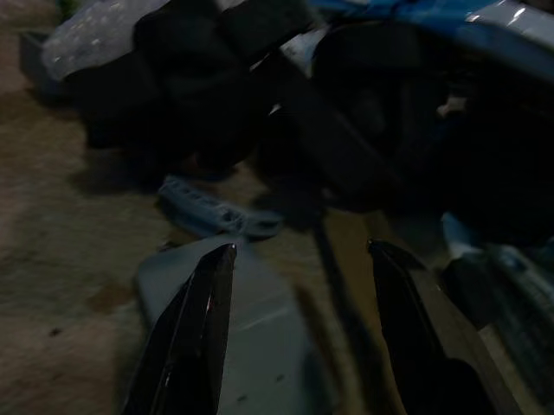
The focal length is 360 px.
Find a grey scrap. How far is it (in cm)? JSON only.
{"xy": [199, 212], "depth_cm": 14.8}
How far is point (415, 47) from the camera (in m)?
0.138
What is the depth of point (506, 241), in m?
0.165
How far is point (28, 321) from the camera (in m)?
0.115
